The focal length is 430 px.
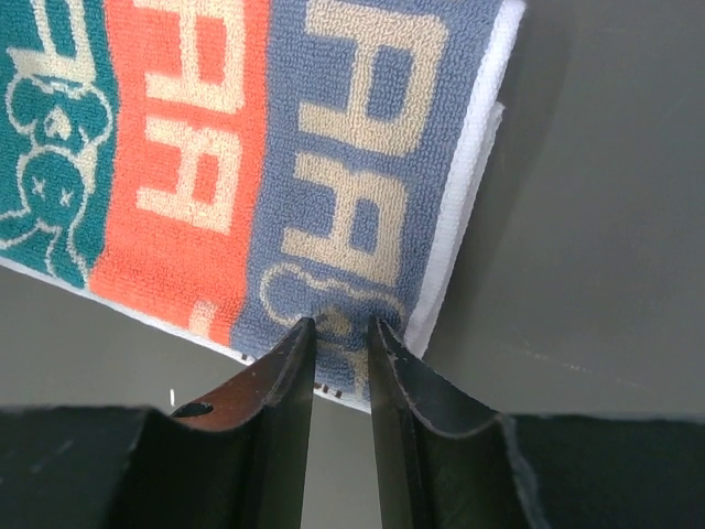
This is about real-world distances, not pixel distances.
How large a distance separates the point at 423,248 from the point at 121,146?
0.12 meters

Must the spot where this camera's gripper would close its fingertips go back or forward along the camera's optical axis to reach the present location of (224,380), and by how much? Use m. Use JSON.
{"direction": "forward", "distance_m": 0.034}

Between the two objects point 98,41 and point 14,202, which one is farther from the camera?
point 14,202

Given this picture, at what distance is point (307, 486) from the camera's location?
17.9 cm

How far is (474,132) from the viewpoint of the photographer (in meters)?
0.12

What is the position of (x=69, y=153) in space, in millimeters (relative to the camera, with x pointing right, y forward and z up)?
(-111, 168, 45)

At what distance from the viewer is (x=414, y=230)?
0.436 ft

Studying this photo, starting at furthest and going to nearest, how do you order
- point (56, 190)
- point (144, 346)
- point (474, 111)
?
point (144, 346) > point (56, 190) > point (474, 111)

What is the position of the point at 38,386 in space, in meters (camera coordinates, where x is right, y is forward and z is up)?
(-0.161, 0.218, -0.061)

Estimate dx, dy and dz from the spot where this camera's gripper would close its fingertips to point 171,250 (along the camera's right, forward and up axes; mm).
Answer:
(-65, 14, 27)

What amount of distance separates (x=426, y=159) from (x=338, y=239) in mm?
38

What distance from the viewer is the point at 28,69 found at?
16.4 centimetres

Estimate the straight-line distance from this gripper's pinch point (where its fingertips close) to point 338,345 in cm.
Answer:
0.7

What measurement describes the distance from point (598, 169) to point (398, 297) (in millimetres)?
73

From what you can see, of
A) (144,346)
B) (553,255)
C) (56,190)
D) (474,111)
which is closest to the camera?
(474,111)

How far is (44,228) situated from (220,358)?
0.298ft

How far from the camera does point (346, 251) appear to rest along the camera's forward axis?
0.14m

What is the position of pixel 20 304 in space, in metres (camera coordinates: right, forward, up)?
(-0.167, 0.214, -0.018)

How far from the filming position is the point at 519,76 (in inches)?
5.30

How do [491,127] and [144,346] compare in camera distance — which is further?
[144,346]

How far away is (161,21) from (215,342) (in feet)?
0.37

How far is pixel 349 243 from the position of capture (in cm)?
14.1

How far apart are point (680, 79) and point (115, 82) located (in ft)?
0.60

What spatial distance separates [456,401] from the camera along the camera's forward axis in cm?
8.0

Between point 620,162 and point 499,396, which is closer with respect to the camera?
point 620,162

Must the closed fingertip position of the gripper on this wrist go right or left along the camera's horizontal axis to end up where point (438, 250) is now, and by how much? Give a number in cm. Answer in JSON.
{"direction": "right", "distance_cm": 3.0}

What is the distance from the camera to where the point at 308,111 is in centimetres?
13.4
